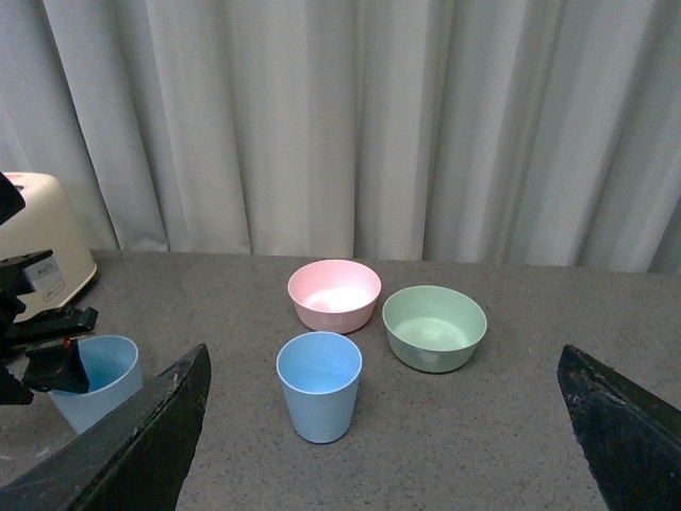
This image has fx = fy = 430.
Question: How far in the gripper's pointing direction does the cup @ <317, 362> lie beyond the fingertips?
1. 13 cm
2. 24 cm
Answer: 2

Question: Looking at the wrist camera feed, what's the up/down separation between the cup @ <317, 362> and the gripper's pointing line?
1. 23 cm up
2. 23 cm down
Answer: 2

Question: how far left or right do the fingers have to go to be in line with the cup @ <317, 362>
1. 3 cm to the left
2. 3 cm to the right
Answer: 1

